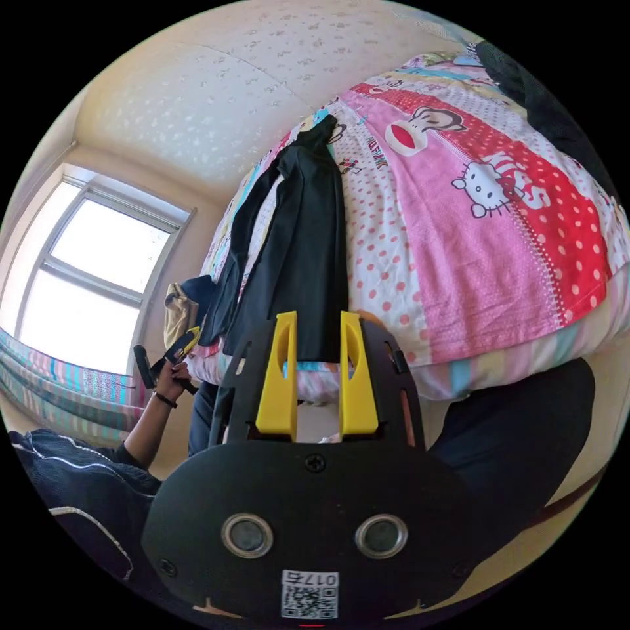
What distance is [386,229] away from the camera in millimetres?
199

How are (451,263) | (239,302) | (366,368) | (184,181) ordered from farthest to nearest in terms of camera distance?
(184,181), (239,302), (451,263), (366,368)

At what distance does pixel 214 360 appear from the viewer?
1.504 ft

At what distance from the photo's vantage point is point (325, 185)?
1.021 feet

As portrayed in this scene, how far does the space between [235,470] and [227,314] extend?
1.450 feet

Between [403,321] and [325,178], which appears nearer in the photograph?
[403,321]

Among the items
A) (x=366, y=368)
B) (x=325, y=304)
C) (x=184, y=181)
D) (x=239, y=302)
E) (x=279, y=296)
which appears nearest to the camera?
(x=366, y=368)

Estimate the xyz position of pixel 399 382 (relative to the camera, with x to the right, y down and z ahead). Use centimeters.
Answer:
(3.7, 2.7, 7.3)

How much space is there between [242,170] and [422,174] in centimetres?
182.7

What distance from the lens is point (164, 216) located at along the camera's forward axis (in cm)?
129.0

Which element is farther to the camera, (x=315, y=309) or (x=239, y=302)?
(x=239, y=302)

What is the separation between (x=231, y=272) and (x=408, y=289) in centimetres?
53.6

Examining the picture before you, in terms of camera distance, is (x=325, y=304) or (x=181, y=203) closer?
(x=325, y=304)

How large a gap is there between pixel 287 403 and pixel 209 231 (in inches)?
78.25

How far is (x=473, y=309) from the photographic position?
111 millimetres

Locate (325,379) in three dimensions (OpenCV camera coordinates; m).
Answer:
(0.011, 0.068, 0.207)

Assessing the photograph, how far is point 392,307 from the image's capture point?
0.16m

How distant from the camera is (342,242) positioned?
9.22 inches

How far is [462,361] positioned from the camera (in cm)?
11.8

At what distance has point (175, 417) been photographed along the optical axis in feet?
3.42

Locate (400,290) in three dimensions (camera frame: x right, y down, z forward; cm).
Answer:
(8.0, -2.9, 16.1)

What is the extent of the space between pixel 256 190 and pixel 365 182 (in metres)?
0.59

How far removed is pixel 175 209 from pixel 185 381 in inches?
72.45
